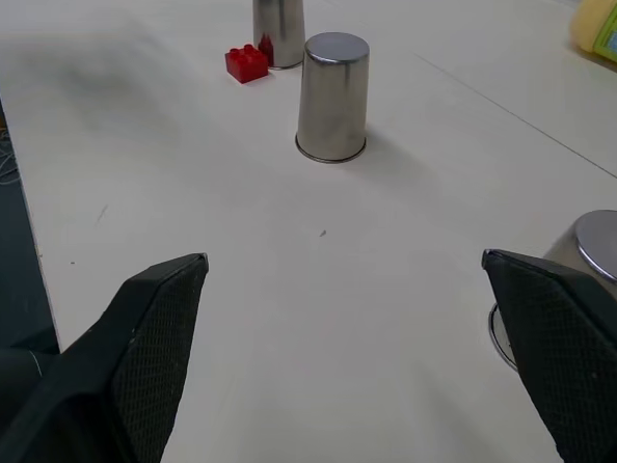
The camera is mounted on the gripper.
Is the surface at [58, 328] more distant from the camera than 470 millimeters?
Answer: No.
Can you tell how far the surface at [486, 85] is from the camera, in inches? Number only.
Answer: 16
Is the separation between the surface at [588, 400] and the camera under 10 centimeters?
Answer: Yes.
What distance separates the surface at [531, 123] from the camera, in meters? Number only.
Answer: 0.36
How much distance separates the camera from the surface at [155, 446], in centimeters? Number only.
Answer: 7
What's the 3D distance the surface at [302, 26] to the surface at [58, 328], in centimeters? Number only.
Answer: 34
